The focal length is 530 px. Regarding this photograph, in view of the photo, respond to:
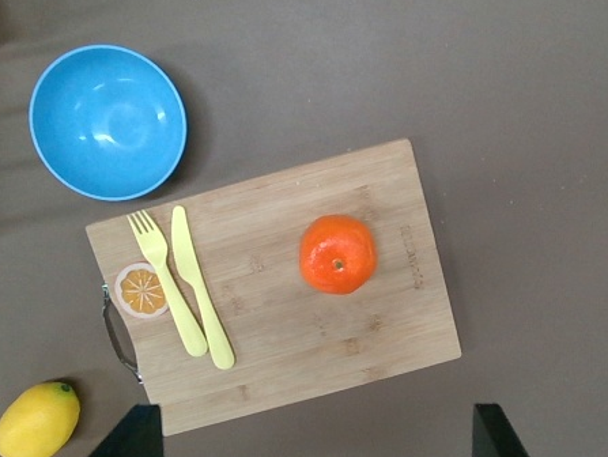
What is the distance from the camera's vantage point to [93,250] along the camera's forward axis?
539 mm

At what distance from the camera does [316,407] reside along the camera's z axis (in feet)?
1.89

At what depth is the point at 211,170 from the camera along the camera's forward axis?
0.53 m

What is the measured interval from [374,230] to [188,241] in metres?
0.18

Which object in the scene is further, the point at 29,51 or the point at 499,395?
the point at 499,395

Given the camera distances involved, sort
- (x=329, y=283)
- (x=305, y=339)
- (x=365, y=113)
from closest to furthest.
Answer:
(x=329, y=283) < (x=365, y=113) < (x=305, y=339)

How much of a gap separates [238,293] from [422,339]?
7.67 inches

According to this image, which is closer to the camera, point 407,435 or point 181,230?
point 181,230

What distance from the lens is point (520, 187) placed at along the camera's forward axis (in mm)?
521

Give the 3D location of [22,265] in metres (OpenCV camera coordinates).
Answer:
(-0.283, 0.038, 0.559)

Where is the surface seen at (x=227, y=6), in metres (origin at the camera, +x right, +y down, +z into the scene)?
(-0.071, -0.211, 0.501)

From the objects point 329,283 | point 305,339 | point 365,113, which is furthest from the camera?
point 305,339

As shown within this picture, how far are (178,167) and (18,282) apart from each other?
8.01 inches

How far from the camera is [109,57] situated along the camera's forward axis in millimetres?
473

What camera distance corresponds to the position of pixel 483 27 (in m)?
0.49

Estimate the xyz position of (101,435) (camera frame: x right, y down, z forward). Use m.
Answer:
(-0.216, 0.223, 0.591)

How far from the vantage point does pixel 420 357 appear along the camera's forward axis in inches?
21.51

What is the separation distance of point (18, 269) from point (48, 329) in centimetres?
6.8

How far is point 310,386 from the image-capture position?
55.8 cm

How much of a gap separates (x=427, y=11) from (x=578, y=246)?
0.29 meters

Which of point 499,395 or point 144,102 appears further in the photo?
point 499,395

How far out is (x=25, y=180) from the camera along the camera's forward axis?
0.54 meters

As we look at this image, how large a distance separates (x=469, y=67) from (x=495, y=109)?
4.9 cm
